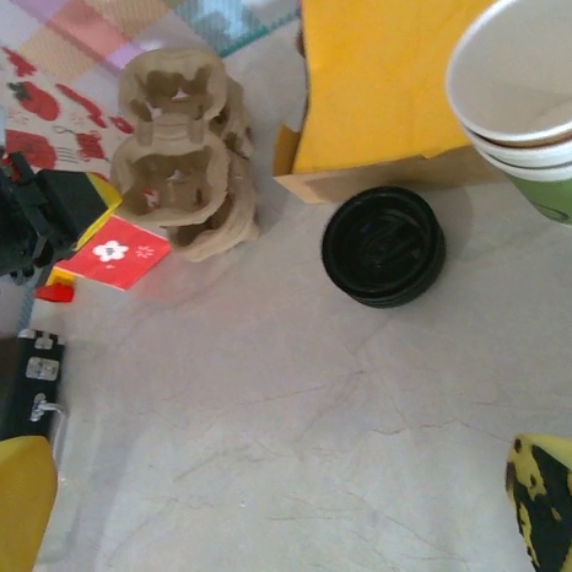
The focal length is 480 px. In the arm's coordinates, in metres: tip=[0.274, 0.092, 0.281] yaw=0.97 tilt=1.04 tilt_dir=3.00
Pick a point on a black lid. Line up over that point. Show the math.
Black lid: pixel (384, 246)
Spot straight below the gripper: (547, 483)
Error right in the image ≈ -0.072 m
Error up in the image ≈ 0.172 m
Image right, in the arm's axes = (cos(yaw), sin(yaw)) = (cos(0.97), sin(0.97)) = (0.565, 0.825)
Image up, in the arm's axes = (-sin(yaw), cos(yaw)) = (-0.825, 0.565)
Move = error right × image right + error up × image up = -0.072 × (0.565, 0.825) + 0.172 × (-0.825, 0.565) = (-0.183, 0.038) m
New position = tip + move = (0.274, 0.092) + (-0.183, 0.038) = (0.091, 0.130) m
Distance to move = √((-0.183)² + 0.038²) = 0.187 m
Lined up to begin with (within 0.02 m)? 0.187 ≥ 0.02, so no
